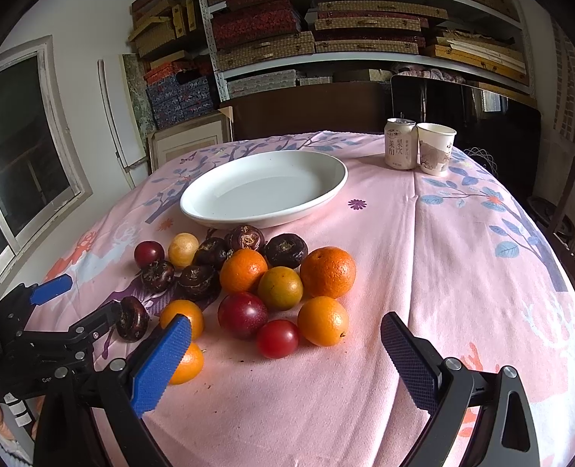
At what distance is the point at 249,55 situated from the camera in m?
0.975

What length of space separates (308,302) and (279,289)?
0.085ft

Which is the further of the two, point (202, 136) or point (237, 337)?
point (202, 136)

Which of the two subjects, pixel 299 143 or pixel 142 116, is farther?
pixel 142 116

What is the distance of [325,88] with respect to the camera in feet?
3.345

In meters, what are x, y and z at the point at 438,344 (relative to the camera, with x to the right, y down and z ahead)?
(0.113, 0.080, 0.134)

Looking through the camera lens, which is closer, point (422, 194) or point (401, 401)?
point (401, 401)

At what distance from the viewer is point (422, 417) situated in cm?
9.5

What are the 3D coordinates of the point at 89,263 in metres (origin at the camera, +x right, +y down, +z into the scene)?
(-0.345, 0.045, 0.298)

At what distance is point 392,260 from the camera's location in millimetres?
216

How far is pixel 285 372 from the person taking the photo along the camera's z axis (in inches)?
5.73

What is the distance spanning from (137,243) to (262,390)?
0.311 m

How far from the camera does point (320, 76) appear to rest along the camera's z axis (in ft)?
3.576

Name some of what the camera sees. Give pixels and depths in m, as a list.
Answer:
- paper cup [436,153]: 0.322 m
- orange [323,320]: 0.148 m
- empty white plate [263,187]: 0.384 m
- small red fruit [277,338]: 0.148 m
- drink can [401,148]: 0.361 m

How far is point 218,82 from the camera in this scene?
111.2 centimetres

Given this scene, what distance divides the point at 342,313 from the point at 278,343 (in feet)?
0.161

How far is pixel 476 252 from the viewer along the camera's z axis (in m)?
0.193

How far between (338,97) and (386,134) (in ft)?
2.735
